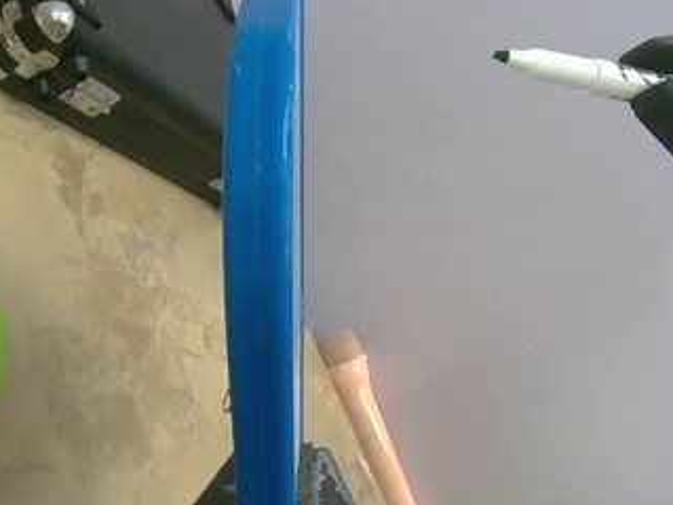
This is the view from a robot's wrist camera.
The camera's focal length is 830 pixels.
How far is pixel (503, 85) from where the picture was taken? Reply in plain English.
Along the camera's viewing axis, pixel (503, 85) is 0.755 metres out.
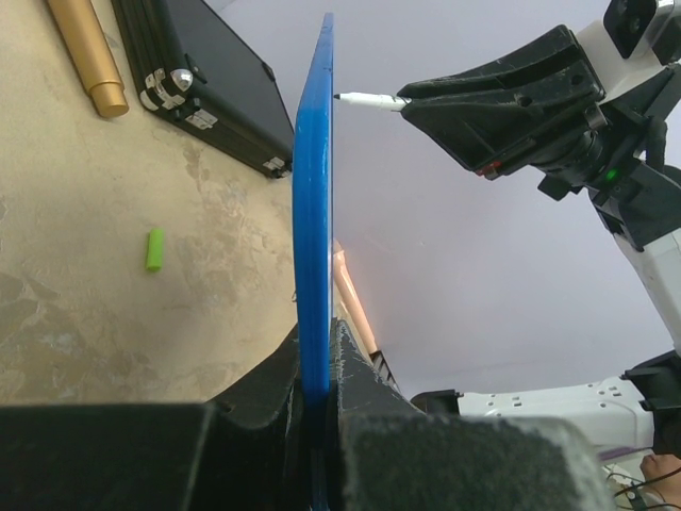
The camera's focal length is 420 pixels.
How far is pixel (84, 267) from where the picture was taken? Reply in plain English.
Along the camera's viewing axis, pixel (84, 267) is 0.292 metres out.
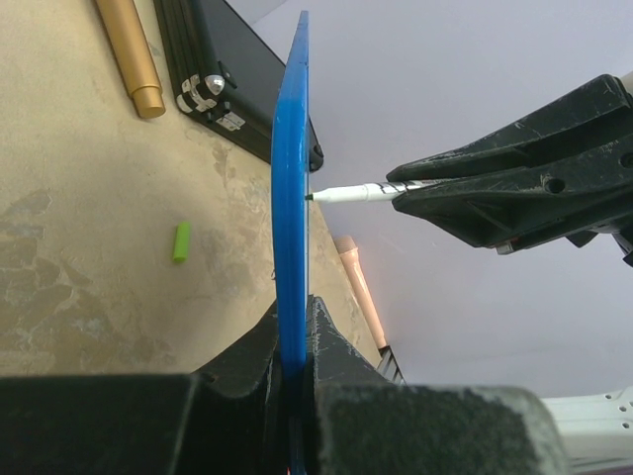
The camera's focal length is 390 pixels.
How far is pixel (612, 434) from where the picture was taken? Reply in plain English.
Along the camera's viewing axis, pixel (612, 434) is 0.391 metres out.
